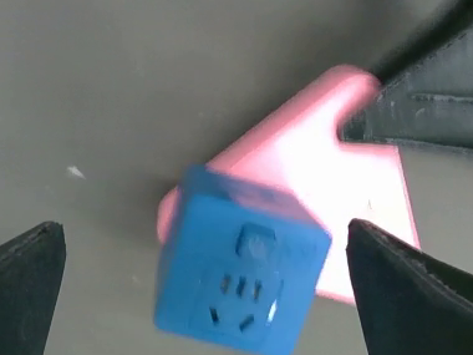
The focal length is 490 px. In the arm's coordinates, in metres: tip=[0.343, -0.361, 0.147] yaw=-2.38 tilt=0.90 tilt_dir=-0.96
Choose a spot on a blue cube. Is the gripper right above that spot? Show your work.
Blue cube: at (245, 250)
Spot straight below the gripper: (190, 224)
Error right in the image ≈ 0.020 m
Error up in the image ≈ -0.009 m
Image right, in the arm's axes = (cos(yaw), sin(yaw)) = (cos(-2.38), sin(-2.38)) = (-0.724, -0.690)
Image up, in the arm's axes = (-sin(yaw), cos(yaw)) = (0.690, -0.724)
Move = error right × image right + error up × image up = 0.020 × (-0.724, -0.690) + (-0.009) × (0.690, -0.724) = (-0.021, -0.007) m
Goal = tip + move = (0.343, -0.361) + (-0.021, -0.007) = (0.322, -0.368) m
Length of the move = √((-0.021)² + (-0.007)²) = 0.022 m
Lined up (within 0.02 m)? 0.022 ≥ 0.02, so no
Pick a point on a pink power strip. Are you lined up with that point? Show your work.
Pink power strip: at (291, 153)
Spot straight below the gripper: (190, 224)
Error right in the image ≈ 0.057 m
Error up in the image ≈ 0.029 m
Image right, in the arm's axes = (cos(yaw), sin(yaw)) = (cos(-2.38), sin(-2.38)) = (-0.724, -0.690)
Image up, in the arm's axes = (-sin(yaw), cos(yaw)) = (0.690, -0.724)
Move = error right × image right + error up × image up = 0.057 × (-0.724, -0.690) + 0.029 × (0.690, -0.724) = (-0.021, -0.060) m
Goal = tip + move = (0.343, -0.361) + (-0.021, -0.060) = (0.322, -0.421) m
Length of the move = √((-0.021)² + (-0.060)²) = 0.064 m
Lined up (within 0.02 m)? 0.064 ≥ 0.02, so no
